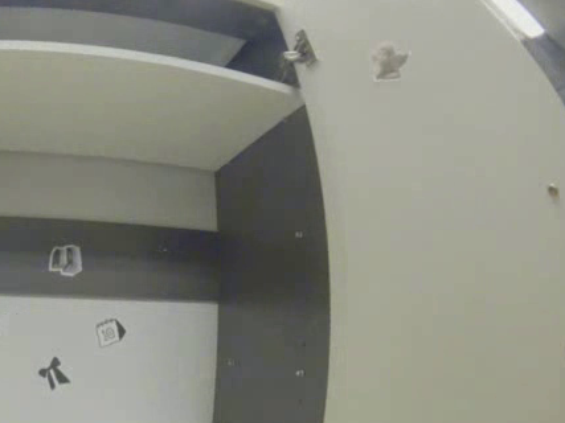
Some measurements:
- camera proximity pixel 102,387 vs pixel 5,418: pixel 5,418
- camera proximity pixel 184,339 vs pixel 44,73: pixel 44,73
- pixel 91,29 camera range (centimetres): 52
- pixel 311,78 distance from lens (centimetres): 48
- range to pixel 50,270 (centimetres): 51
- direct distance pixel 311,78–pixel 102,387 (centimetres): 53
